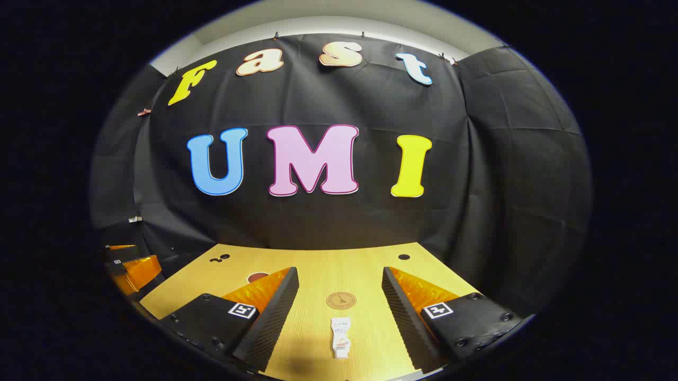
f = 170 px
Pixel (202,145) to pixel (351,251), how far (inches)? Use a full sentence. Measured in 3D, the distance from pixel (202,145) to pixel (351,251) is 35 inches.
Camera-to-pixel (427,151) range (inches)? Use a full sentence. Relative to the camera, pixel (427,151) sits at a depth of 27 inches.
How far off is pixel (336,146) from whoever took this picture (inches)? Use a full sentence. Seen from the camera, pixel (336,146) lies at a depth of 25 inches.
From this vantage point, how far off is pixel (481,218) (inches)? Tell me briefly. Pixel (481,218) lies at roughly 24 inches from the camera.
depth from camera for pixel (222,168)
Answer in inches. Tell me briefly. The camera sees pixel (222,168) at a depth of 23 inches.
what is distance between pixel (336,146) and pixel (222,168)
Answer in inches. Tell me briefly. The 3D distance between pixel (336,146) and pixel (222,168) comes to 19 inches.
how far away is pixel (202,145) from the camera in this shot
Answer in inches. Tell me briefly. The picture puts pixel (202,145) at a depth of 21 inches.
